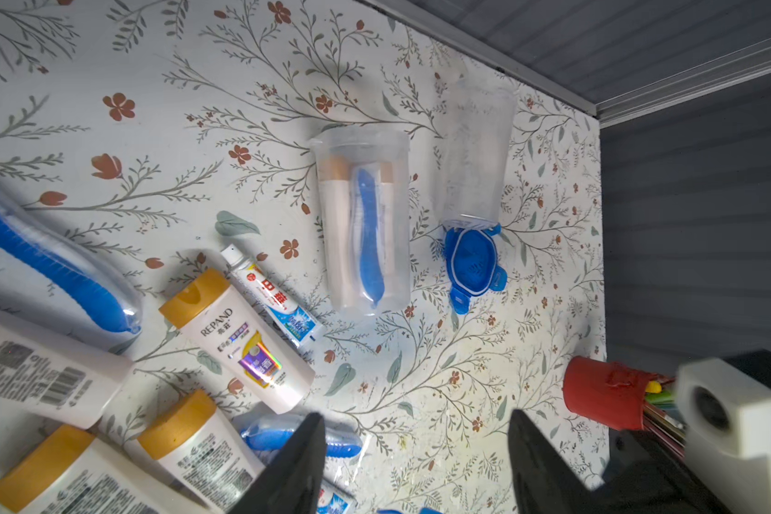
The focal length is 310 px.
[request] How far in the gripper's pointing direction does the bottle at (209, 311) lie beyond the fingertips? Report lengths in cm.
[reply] 11.2cm.
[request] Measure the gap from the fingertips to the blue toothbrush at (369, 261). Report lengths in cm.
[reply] 17.2cm.
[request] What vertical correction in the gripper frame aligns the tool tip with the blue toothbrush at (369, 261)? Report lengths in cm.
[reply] 3.6cm down.
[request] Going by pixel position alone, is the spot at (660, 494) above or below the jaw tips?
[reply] Below.
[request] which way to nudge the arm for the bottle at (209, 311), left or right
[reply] Left.
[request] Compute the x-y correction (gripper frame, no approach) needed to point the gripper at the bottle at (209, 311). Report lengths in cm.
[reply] 14.1cm left; 4.4cm down.
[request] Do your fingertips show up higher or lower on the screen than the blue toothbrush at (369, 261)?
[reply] Lower.
